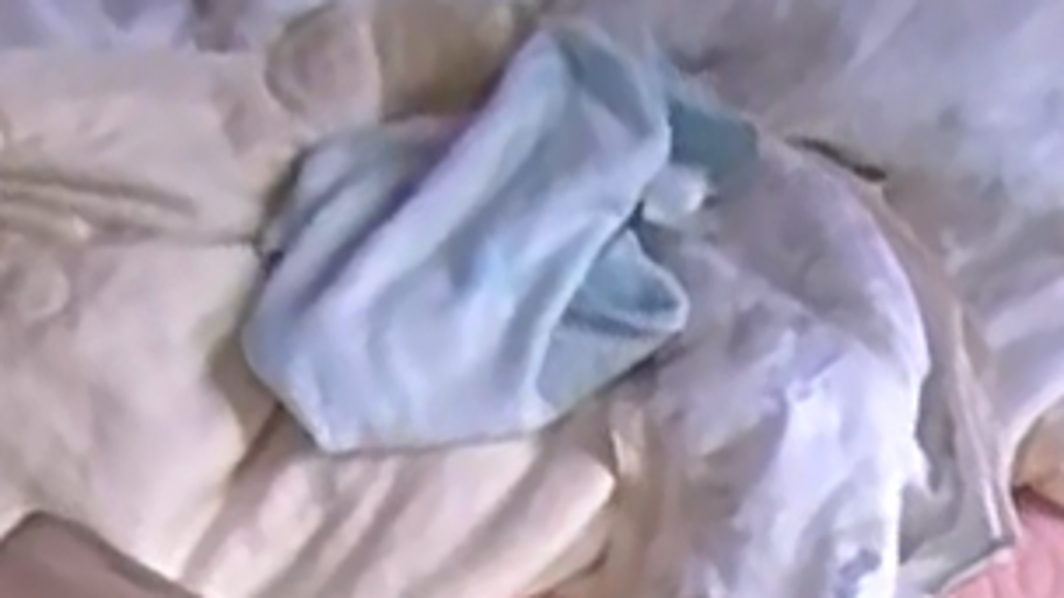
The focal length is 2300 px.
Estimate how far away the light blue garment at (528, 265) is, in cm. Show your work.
Endpoints: (258, 382), (743, 119)
Physical span ≈ 29.2 cm
Span in the image = √((743 − 258)² + (382 − 119)²) = 552 px
Depth = focal length × physical span / span in the image = 2300 × 29.2 / 552 = 121.7 cm
